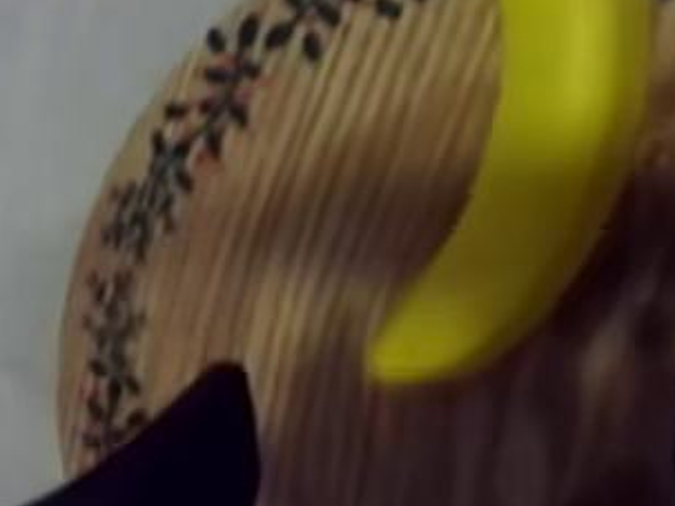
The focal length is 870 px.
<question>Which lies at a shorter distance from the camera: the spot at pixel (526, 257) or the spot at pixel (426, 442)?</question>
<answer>That's the spot at pixel (526, 257).</answer>
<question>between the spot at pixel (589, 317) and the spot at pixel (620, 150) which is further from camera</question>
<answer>The spot at pixel (589, 317), by depth.</answer>
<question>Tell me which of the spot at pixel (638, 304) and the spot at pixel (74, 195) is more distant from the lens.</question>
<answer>The spot at pixel (74, 195) is the more distant one.</answer>
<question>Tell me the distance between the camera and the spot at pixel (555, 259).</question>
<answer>It's about 19.7cm away.</answer>
